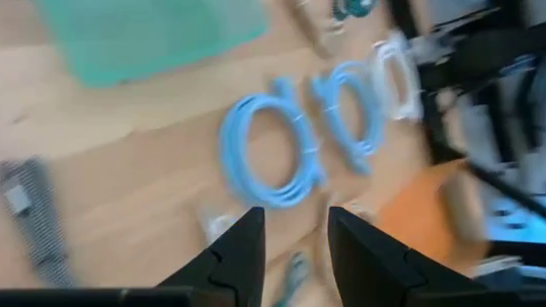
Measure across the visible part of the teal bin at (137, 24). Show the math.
Actual size ~ 23.7 cm
Edges: (51, 30), (263, 30)
Size in pixels = 263 - 51 = 212 px
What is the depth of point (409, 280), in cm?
6.1
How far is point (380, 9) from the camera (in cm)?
60.8
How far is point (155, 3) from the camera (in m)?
0.34
